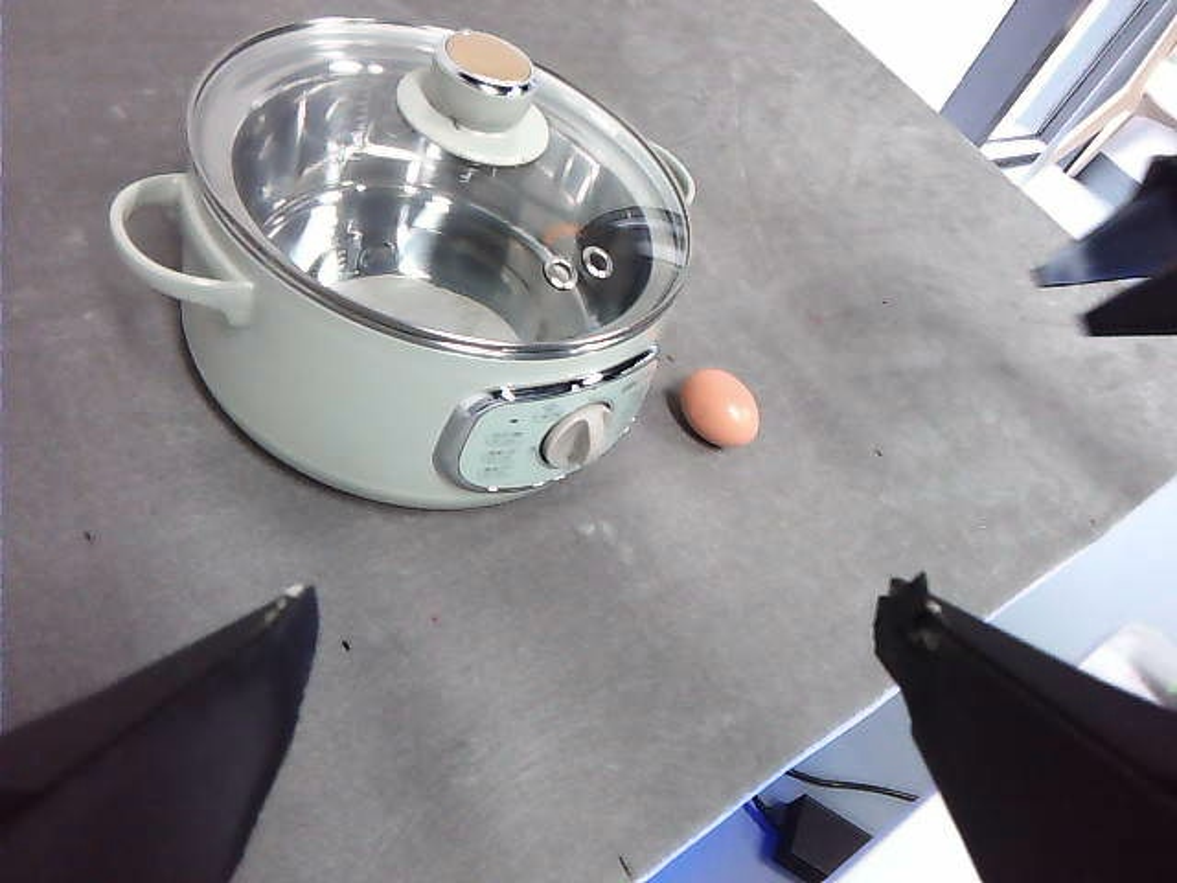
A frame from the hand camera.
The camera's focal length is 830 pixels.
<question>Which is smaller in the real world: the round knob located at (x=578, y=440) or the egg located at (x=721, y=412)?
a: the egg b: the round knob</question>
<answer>b: the round knob</answer>
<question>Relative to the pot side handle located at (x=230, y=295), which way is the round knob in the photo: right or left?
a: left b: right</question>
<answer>b: right</answer>
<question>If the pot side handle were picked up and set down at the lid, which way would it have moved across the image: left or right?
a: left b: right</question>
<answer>b: right</answer>
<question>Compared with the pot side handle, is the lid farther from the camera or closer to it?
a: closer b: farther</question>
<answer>b: farther</answer>
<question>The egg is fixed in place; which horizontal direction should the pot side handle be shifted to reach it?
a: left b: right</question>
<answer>b: right</answer>
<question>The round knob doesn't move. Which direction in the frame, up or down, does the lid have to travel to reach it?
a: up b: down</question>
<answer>b: down</answer>
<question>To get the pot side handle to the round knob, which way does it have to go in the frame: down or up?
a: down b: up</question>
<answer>a: down</answer>
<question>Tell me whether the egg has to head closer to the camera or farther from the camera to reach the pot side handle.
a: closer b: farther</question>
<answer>a: closer</answer>
